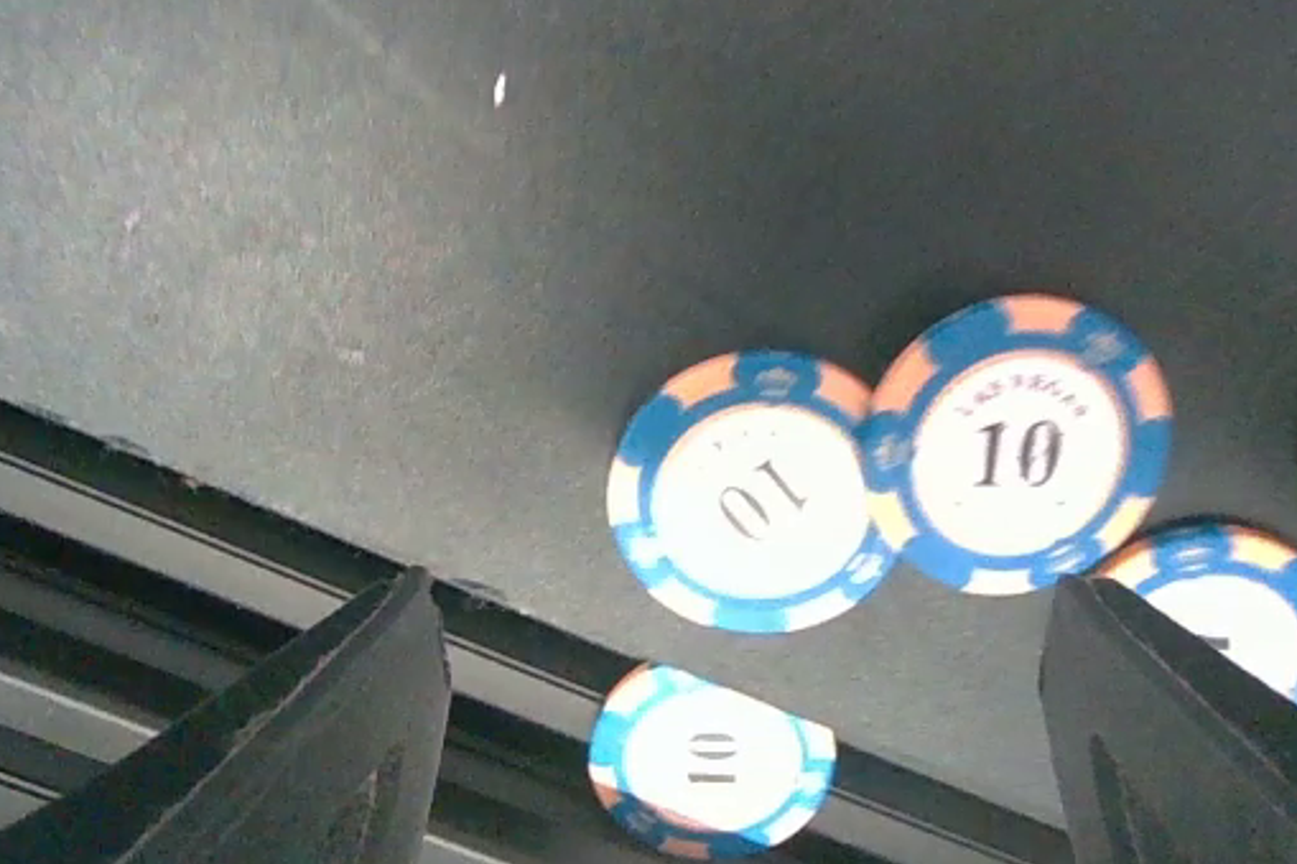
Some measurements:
With y measured upward from the image's bottom edge, which of the blue-and-white chip at (x=1015, y=437) or the blue-white chip at (x=704, y=768) comes first when sorting by y ascending?
=> the blue-white chip
Putting the blue-and-white chip at (x=1015, y=437) into the spot the blue-white chip at (x=704, y=768) currently occupies means moving it which way in the image, left or right?
=> left
Hauling the blue-and-white chip at (x=1015, y=437) over to the blue-white chip at (x=704, y=768), which side of the blue-and-white chip at (x=1015, y=437) is the leading side, left or right?
=> left
Viewing this photo on a small screen that starts at the top and scrolls down, which of the blue-white chip at (x=704, y=768) or the blue-and-white chip at (x=1015, y=437) comes into view first?
=> the blue-and-white chip
